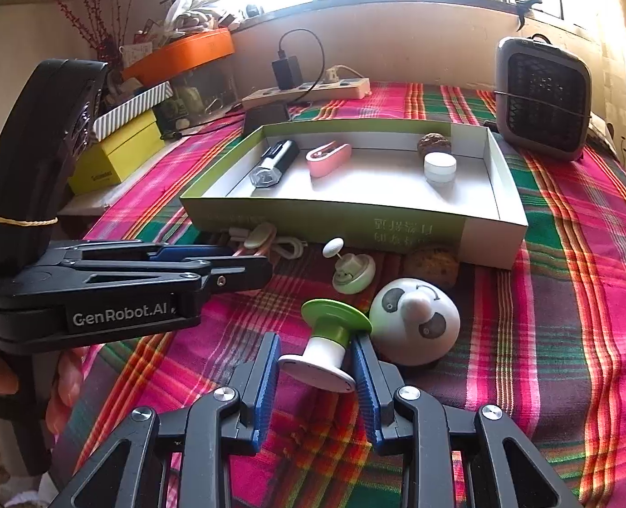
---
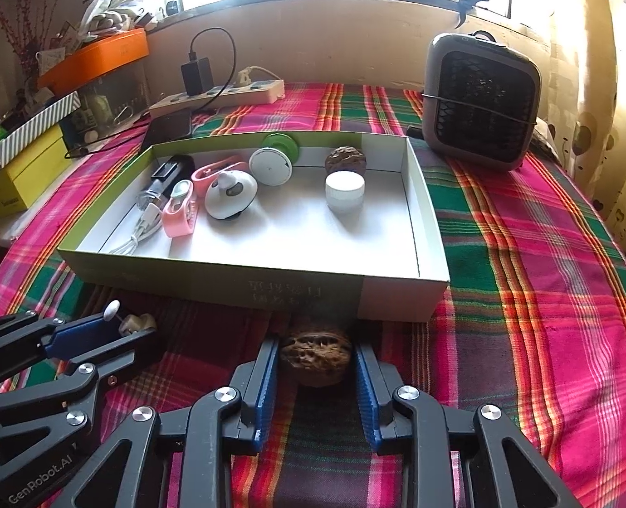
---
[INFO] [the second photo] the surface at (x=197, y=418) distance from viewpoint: 63 mm
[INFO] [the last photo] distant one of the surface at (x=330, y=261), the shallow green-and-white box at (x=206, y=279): the surface at (x=330, y=261)
